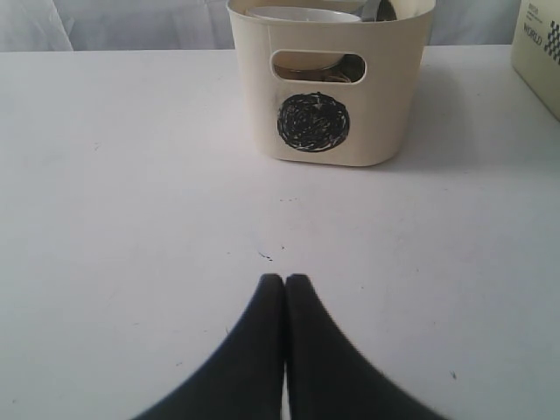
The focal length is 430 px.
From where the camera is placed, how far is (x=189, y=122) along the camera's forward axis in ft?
1.675

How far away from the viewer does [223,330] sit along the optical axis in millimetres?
285

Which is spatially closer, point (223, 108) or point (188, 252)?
point (188, 252)

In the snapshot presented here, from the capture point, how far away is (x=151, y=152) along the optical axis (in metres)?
0.462

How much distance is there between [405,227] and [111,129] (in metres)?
0.350

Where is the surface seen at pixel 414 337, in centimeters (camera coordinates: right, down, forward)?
(8.6, 9.3, 27.5)

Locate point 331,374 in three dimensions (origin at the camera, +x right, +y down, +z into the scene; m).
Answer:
(0.009, 0.030, 0.071)

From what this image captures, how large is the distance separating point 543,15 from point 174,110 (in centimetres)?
43.8

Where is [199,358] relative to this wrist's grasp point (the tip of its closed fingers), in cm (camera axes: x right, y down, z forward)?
(-5.1, 7.3, 15.1)

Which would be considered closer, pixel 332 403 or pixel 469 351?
pixel 332 403

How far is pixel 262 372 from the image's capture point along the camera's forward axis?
7.2cm

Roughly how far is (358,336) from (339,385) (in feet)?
0.730

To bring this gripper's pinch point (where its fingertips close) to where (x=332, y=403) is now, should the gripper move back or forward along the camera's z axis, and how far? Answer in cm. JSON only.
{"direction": "back", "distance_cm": 5.7}

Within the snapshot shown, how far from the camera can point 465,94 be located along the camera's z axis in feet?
1.746

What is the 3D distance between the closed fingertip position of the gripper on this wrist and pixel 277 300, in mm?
22

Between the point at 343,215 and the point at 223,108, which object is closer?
the point at 343,215

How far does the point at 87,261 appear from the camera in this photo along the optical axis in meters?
0.340

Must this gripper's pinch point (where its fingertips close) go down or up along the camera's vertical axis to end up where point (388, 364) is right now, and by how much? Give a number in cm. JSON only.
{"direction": "down", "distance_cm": 7.3}

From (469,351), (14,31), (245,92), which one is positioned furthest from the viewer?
(14,31)

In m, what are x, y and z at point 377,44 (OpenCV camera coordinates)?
(0.075, -0.112, 0.330)

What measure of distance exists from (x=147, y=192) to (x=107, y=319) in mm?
141

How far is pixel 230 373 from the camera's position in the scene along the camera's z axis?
0.234 ft

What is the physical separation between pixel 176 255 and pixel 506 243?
256 mm

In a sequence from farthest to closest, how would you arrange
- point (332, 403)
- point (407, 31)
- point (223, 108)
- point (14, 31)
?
point (14, 31), point (223, 108), point (407, 31), point (332, 403)

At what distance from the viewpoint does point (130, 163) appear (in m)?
0.447

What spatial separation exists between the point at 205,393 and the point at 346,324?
233mm

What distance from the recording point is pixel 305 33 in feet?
1.099
